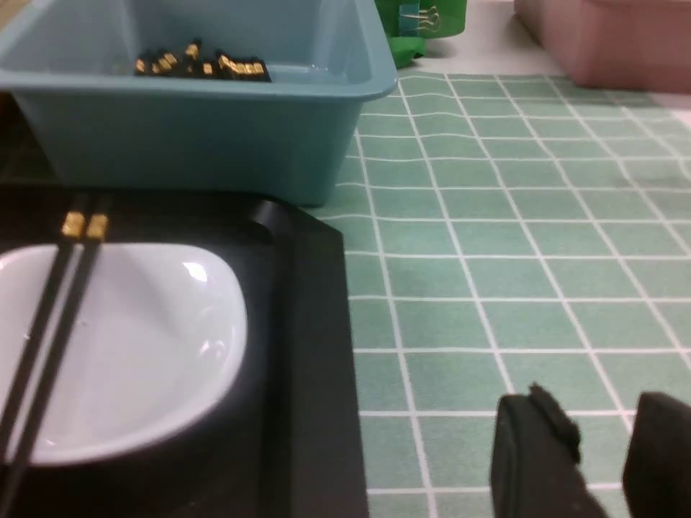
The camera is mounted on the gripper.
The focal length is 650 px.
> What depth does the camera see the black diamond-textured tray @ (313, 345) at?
About 0.286 m.
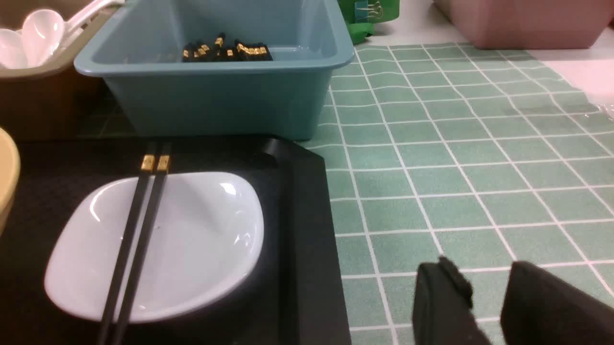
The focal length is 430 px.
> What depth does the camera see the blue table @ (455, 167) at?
About 0.390 m.
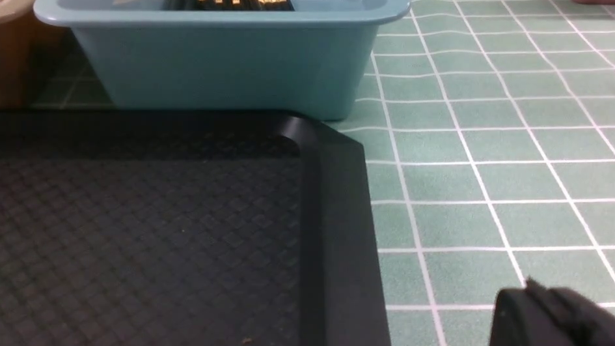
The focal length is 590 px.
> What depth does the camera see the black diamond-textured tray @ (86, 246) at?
About 0.319 m.
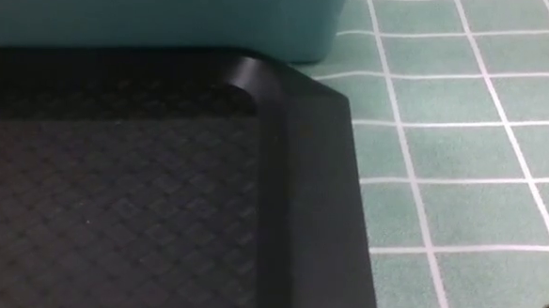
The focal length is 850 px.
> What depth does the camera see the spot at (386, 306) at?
About 0.303 m.
